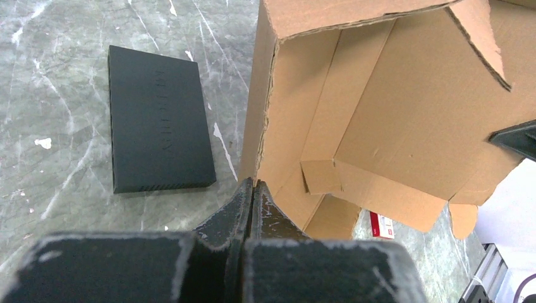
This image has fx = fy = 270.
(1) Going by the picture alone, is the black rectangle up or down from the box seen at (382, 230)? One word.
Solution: up
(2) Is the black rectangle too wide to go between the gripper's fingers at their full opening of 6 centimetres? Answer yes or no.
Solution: Yes.
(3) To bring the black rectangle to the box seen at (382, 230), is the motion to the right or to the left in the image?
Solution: right
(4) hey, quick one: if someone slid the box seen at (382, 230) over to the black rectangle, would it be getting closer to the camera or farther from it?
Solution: closer
